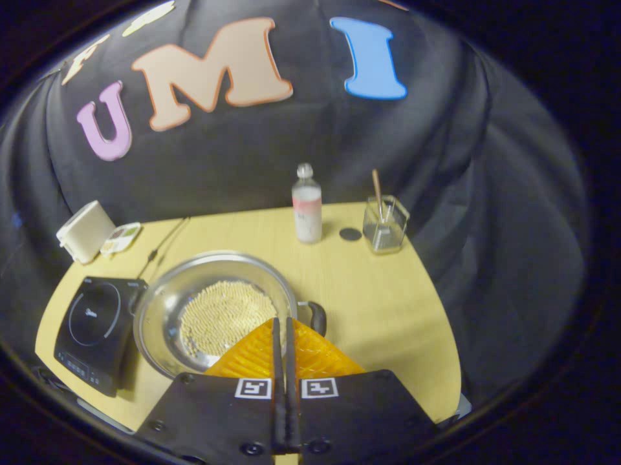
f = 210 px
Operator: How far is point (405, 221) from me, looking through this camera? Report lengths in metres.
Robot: Around 0.403 metres
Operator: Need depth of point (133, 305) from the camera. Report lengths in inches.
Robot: Around 10.5 inches
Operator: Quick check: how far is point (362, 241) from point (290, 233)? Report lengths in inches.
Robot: Around 7.1 inches
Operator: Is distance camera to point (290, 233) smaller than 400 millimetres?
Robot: No
